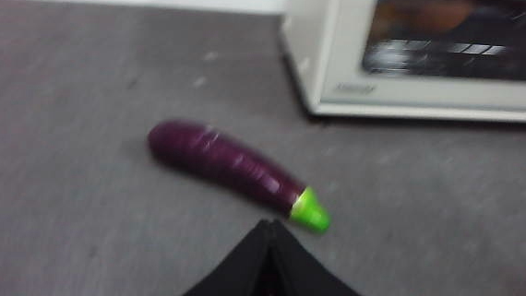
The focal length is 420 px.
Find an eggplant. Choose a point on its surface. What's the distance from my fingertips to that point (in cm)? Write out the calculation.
Where the fingertips would meet: pixel (272, 249), depth ≈ 12.3 cm
Eggplant: pixel (193, 148), depth ≈ 34.3 cm
Ahead = object depth − fingertip depth = 34.3 − 12.3 = 22.0 cm
Right of the fingertips ≈ -6.3 cm
Down from the fingertips ≈ -3.1 cm
Straight-line distance = √(ahead² + right² + down²) = √(22.0² + (-6.3)² + (-3.1)²) = 23.1 cm
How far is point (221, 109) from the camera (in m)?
0.460
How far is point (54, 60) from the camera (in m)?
0.509
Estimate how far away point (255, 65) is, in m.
0.558
